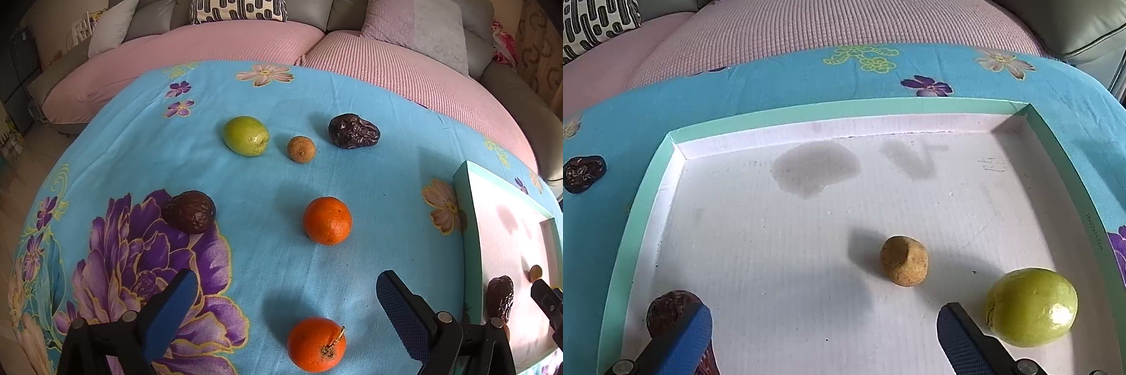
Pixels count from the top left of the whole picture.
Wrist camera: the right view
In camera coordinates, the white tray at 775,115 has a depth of 20 centimeters.
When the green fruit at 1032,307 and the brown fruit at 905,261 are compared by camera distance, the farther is the brown fruit.
